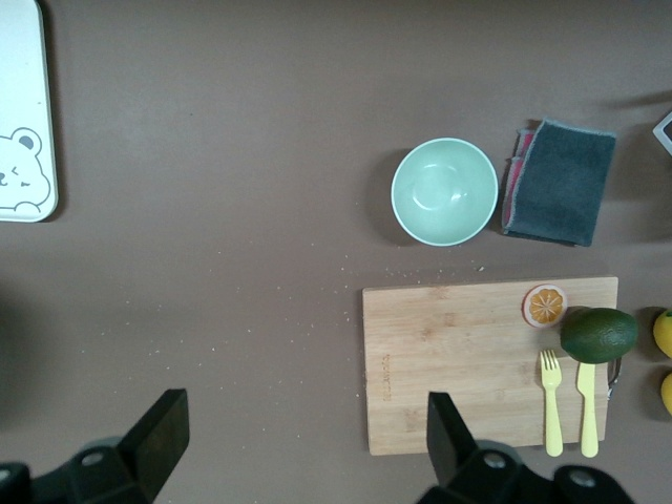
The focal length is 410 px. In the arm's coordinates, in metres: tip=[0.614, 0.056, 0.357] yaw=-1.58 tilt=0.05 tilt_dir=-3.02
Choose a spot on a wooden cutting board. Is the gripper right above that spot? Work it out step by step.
Wooden cutting board: pixel (458, 340)
Where the gripper would land: (325, 255)
Offset right in the picture ~ 0.171 m
Offset up in the picture ~ -0.113 m
Picture right, in the arm's axes = (cos(yaw), sin(yaw)) = (cos(-1.58), sin(-1.58)) = (-0.009, -1.000)
Picture up, in the arm's axes = (-sin(yaw), cos(yaw)) = (1.000, -0.009)
Move = offset right * picture right + offset up * picture up = 0.171 * (-0.009, -1.000) + (-0.113) * (1.000, -0.009) = (-0.115, -0.170) m
Goal = tip + move = (0.614, 0.056) + (-0.115, -0.170) = (0.499, -0.114) m
Length of the move = sqrt((-0.115)**2 + (-0.170)**2) = 0.205 m
Lined up (within 0.02 m)? 0.205 >= 0.02, so no
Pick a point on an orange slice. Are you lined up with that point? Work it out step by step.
Orange slice: pixel (544, 305)
Where the gripper would land: (325, 255)
Offset right in the picture ~ 0.279 m
Offset up in the picture ~ -0.066 m
Picture right, in the arm's axes = (cos(yaw), sin(yaw)) = (cos(-1.58), sin(-1.58)) = (-0.009, -1.000)
Picture up, in the arm's axes = (-sin(yaw), cos(yaw)) = (1.000, -0.009)
Move = offset right * picture right + offset up * picture up = 0.279 * (-0.009, -1.000) + (-0.066) * (1.000, -0.009) = (-0.069, -0.278) m
Goal = tip + move = (0.614, 0.056) + (-0.069, -0.278) = (0.545, -0.222) m
Length of the move = sqrt((-0.069)**2 + (-0.278)**2) = 0.286 m
Lined up (within 0.02 m)? 0.286 >= 0.02, so no
